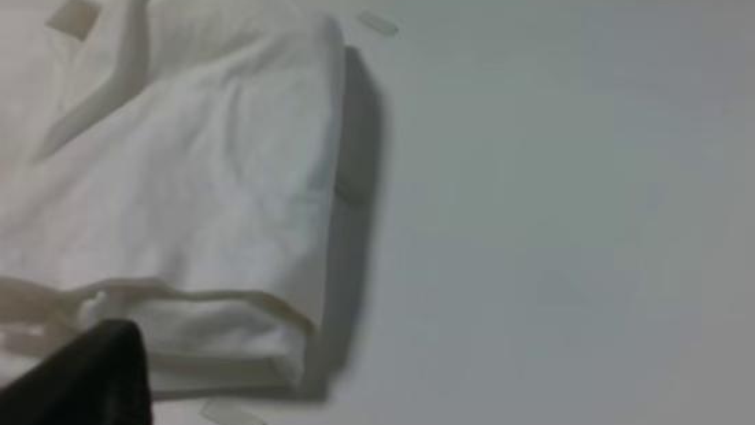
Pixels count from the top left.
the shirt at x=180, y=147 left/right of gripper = Left.
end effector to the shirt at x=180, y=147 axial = 10.5 in.
